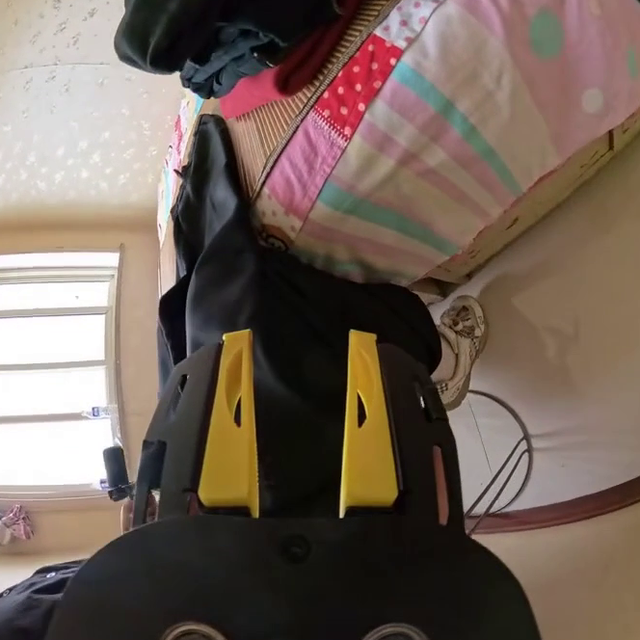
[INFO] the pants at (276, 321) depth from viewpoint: 293 millimeters
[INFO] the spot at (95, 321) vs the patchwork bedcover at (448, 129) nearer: The patchwork bedcover at (448, 129)
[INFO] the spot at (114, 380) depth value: 1376 millimeters
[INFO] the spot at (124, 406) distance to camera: 1339 millimeters
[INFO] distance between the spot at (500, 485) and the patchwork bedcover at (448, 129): 800 millimeters
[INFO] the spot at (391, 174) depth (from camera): 266 millimeters
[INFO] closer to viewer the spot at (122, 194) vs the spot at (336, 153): The spot at (336, 153)
